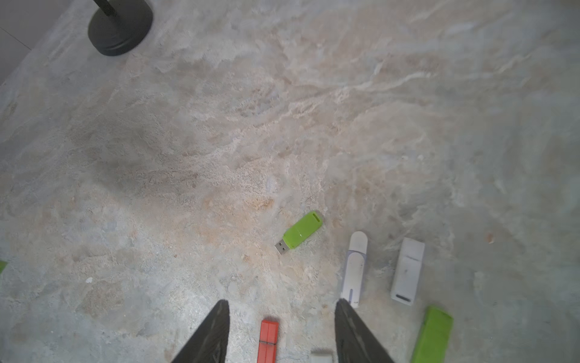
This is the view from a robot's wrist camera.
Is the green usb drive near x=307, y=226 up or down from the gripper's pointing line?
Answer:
down
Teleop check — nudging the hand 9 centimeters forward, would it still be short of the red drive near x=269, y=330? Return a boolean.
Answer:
false
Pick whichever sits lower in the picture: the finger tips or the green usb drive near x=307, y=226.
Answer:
the finger tips
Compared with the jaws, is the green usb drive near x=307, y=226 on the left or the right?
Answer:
right
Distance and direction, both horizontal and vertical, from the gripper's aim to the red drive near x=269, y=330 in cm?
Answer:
left 1.4 centimeters, down 12.0 centimeters
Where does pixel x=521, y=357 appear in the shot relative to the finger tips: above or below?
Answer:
below
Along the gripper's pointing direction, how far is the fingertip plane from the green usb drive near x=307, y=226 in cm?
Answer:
12.2 centimeters
